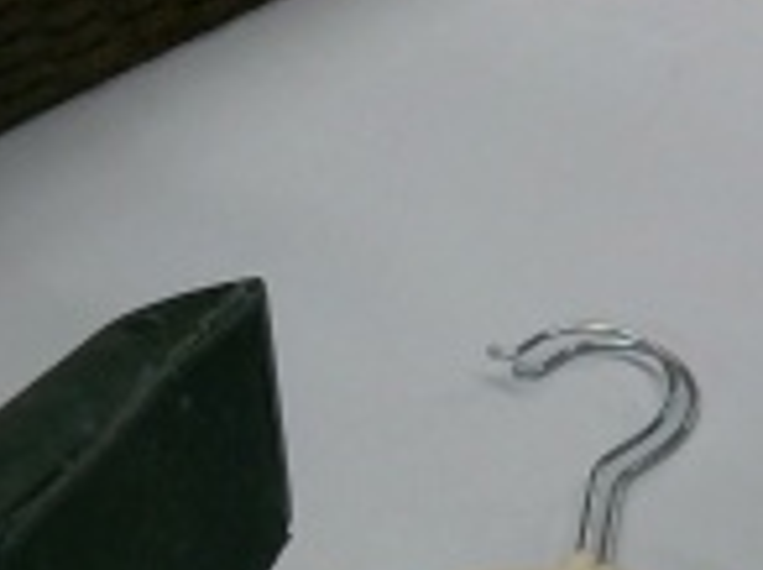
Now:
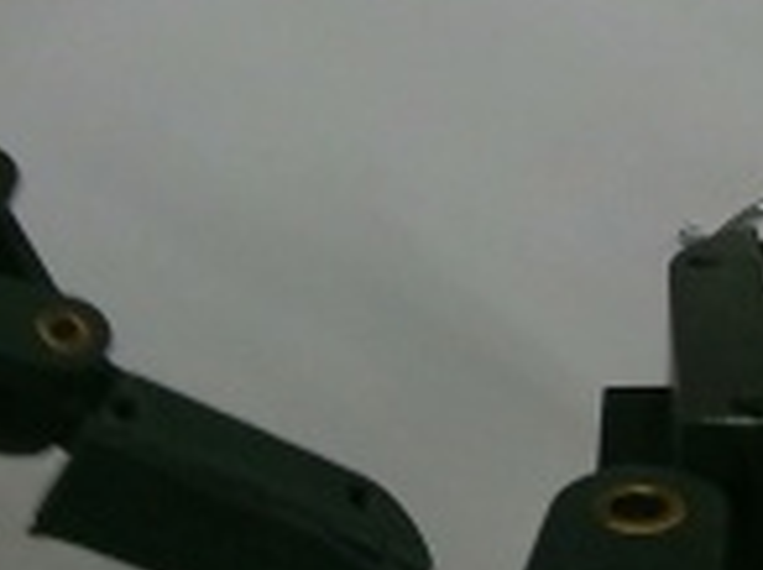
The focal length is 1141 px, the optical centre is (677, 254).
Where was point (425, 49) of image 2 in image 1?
[341, 259]
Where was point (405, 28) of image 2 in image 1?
[327, 245]
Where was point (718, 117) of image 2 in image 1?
[552, 294]
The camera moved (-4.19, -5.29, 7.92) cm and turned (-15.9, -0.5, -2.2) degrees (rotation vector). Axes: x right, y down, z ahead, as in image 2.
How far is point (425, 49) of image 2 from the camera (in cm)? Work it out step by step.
Match in image 1: (341, 259)
Lens distortion: small
Corrected for the turn = (341, 259) rotated by (15.9, 0.5, 2.2) degrees = (345, -79)
Disparity in y = -79 − 49 = -128 px
Pixels from centre = -79 − 254 = -333 px
Depth = (focal length × move down − pixels from centre × move ahead) ÷ disparity = (1141 × (-5.29) − (-333) × 7.92) ÷ (-128) = (-6035.89 − (-2637.36)) ÷ (-128) = -3398.53 ÷ (-128) = 26.6 cm
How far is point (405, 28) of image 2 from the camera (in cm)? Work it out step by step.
Match in image 1: (327, 245)
Lens distortion: small
Corrected for the turn = (327, 245) rotated by (15.9, 0.5, 2.2) degrees = (330, -94)
Disparity in y = -94 − 28 = -122 px
Pixels from centre = -94 − 254 = -348 px
Depth = (focal length × move down − pixels from centre × move ahead) ÷ disparity = (1141 × (-5.29) − (-348) × 7.92) ÷ (-122) = (-6035.89 − (-2756.16)) ÷ (-122) = -3279.73 ÷ (-122) = 26.9 cm
